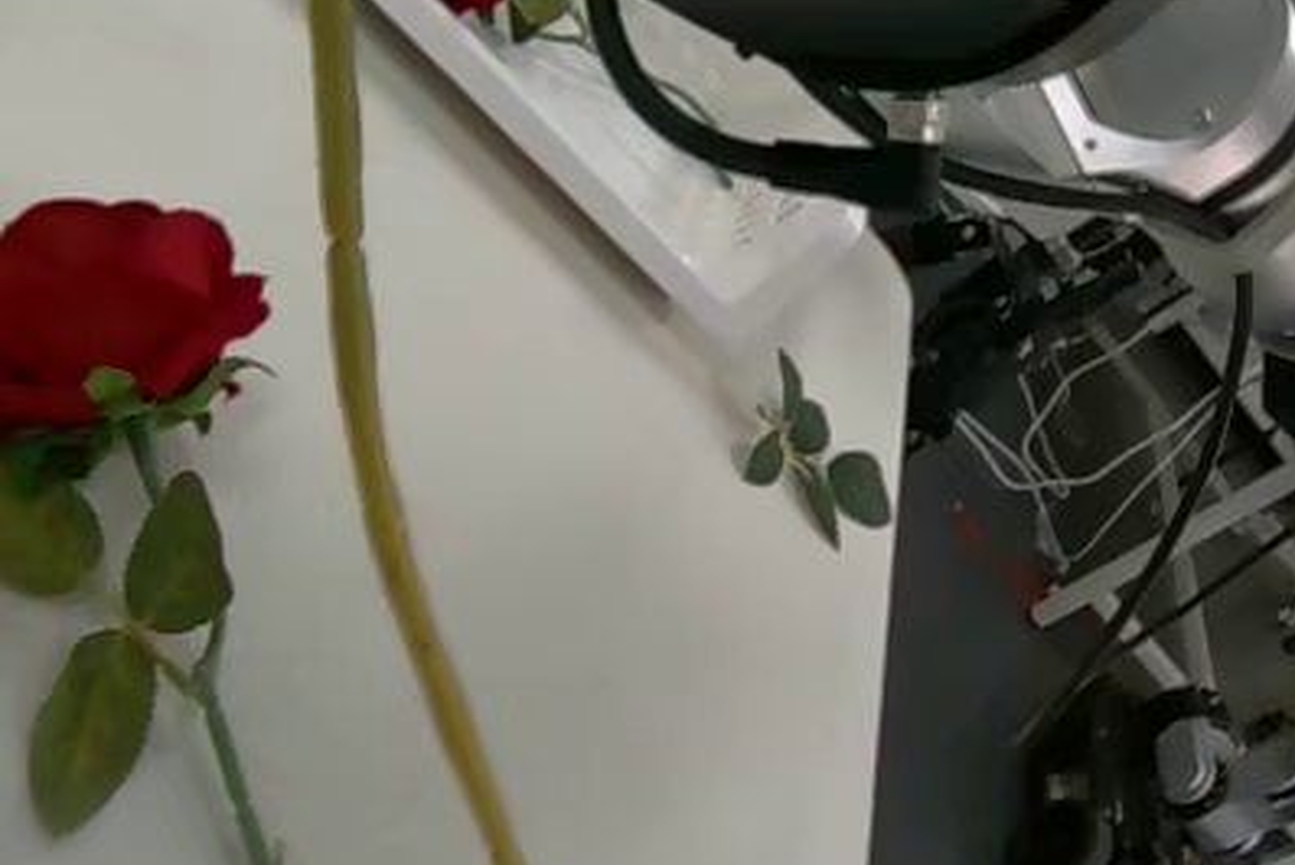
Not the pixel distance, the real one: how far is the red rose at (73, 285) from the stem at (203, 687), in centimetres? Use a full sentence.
The vector from the red rose at (73, 285) to the stem at (203, 687) has a length of 12.2 centimetres.
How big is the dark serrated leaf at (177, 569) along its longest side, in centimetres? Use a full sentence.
The span of the dark serrated leaf at (177, 569) along its longest direction is 3.9 centimetres.
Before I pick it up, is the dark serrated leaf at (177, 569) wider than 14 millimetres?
yes
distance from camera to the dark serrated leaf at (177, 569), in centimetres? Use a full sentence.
From where the picture was taken, the dark serrated leaf at (177, 569) is about 35.6 centimetres away.
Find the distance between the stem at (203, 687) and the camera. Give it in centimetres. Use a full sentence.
The distance from the camera to the stem at (203, 687) is 38.0 centimetres.
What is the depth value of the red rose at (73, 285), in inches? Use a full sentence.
The red rose at (73, 285) has a depth from the camera of 14.0 inches.
